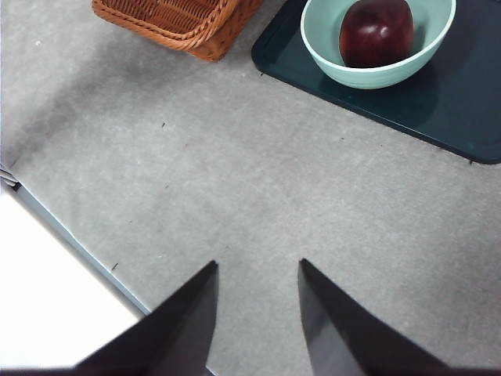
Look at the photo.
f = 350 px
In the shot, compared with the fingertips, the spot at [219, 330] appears lower.
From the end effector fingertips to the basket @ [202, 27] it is 290 mm.
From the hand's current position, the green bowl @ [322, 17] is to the right.
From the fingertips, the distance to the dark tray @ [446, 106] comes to 258 mm.
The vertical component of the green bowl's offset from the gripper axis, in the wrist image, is 100 mm up.
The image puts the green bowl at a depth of 332 mm.
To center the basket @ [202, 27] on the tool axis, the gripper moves 53 mm left and 92 mm up.
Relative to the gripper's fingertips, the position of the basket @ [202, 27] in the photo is higher.
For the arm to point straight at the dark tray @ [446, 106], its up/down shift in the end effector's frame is 27 mm up.
